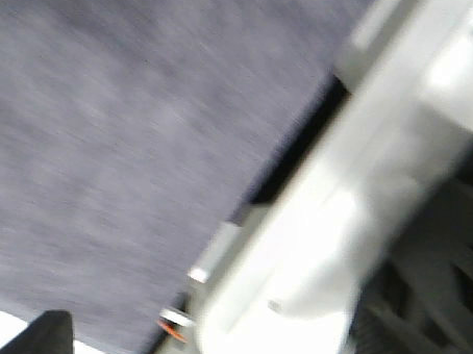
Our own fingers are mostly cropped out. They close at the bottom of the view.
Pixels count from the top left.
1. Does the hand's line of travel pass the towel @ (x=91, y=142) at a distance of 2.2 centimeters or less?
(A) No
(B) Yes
(A)
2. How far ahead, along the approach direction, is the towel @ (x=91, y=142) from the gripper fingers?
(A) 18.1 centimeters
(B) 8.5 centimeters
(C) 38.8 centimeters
(B)
